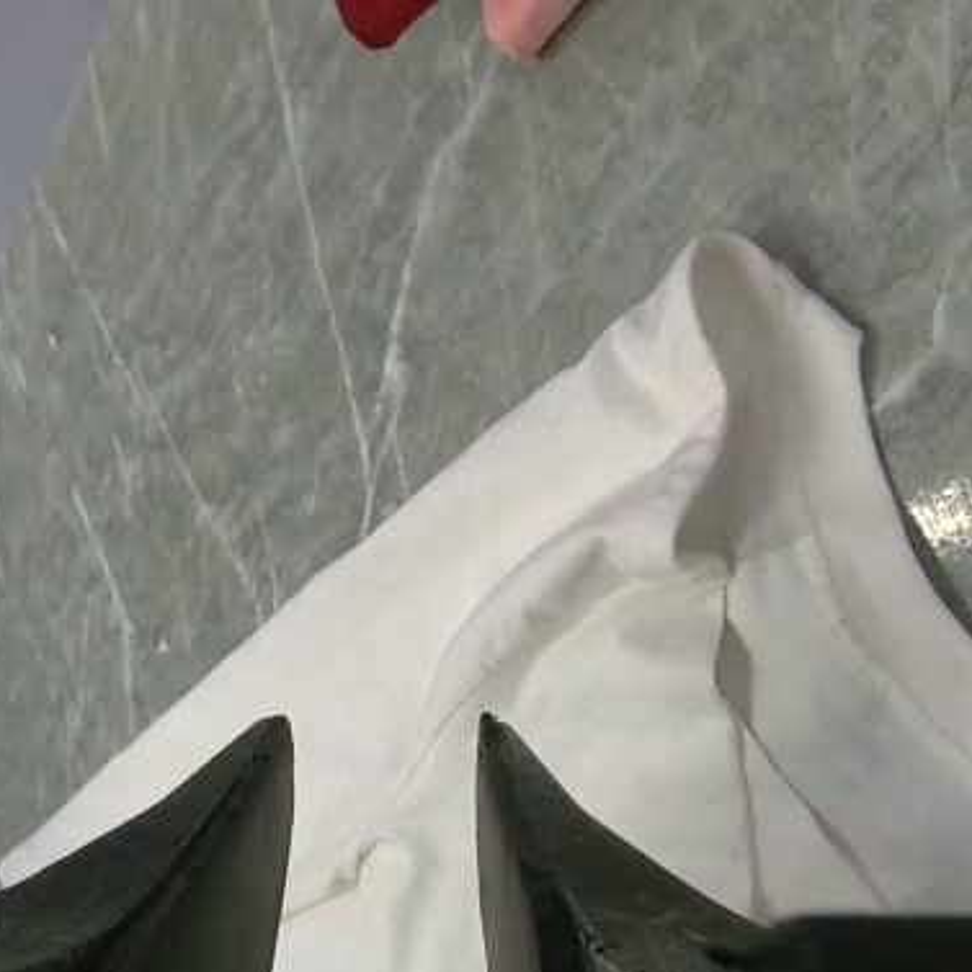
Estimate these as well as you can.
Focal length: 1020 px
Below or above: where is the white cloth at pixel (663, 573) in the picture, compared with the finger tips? Above
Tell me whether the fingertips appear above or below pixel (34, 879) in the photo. Above
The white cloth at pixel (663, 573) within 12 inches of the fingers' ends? Yes
